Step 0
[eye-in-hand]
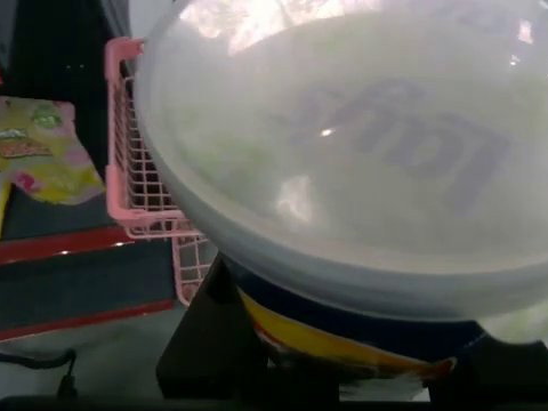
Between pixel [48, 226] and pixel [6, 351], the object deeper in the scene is pixel [6, 351].
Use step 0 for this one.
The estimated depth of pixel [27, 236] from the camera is 67.0 centimeters.
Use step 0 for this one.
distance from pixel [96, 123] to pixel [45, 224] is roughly 20.7 centimeters
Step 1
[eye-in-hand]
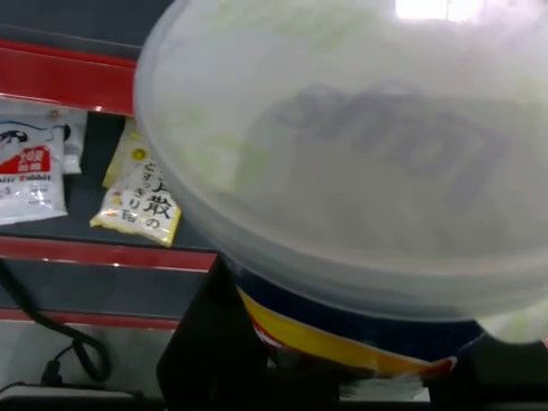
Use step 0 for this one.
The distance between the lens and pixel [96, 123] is 61.2 centimeters.
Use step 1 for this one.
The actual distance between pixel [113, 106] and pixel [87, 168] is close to 43.8 centimeters.
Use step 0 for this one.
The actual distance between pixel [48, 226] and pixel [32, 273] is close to 43.8 centimeters.
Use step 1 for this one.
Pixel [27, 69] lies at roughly 26.9 centimeters from the camera.
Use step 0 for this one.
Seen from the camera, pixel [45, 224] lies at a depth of 67.9 centimeters.
